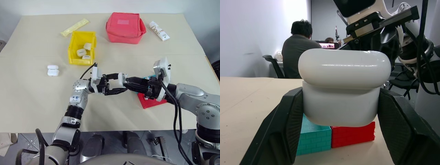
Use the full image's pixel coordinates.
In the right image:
Operator: Q: distance between the white case at 344,89 and the teal tray at 313,136?
Robot: 0.122 m
Operator: Q: distance between the surface at 352,82 and the surface at 339,66?
Robot: 0.012 m
Operator: Q: distance between the surface at 341,142 and the surface at 371,73?
Robot: 0.155 m
Operator: Q: distance between the surface at 404,61 and the surface at 341,101?
Robot: 0.248 m
Operator: How much distance separates the camera from the white case at 344,89?
Robot: 0.083 m
